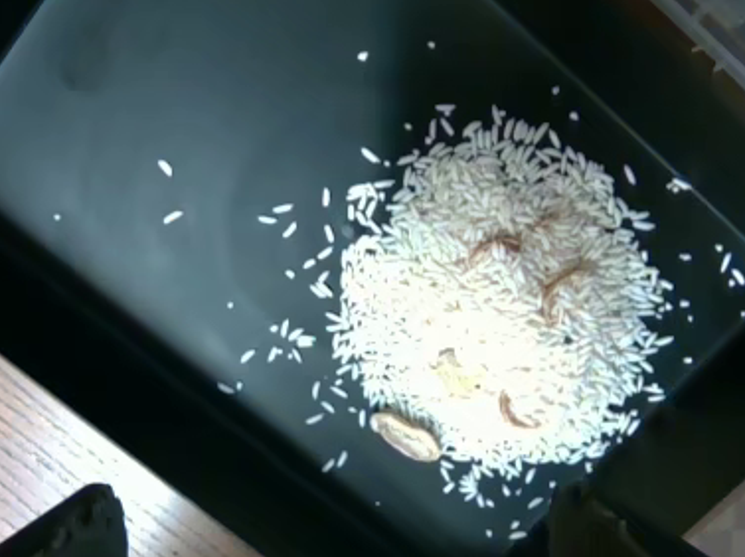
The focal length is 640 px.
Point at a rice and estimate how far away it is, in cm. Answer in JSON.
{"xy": [500, 285], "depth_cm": 21.0}
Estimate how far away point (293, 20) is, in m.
0.203
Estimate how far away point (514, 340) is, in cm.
21.2
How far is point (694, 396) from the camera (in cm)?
22.2
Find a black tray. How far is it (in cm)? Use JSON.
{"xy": [180, 62], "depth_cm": 20.8}
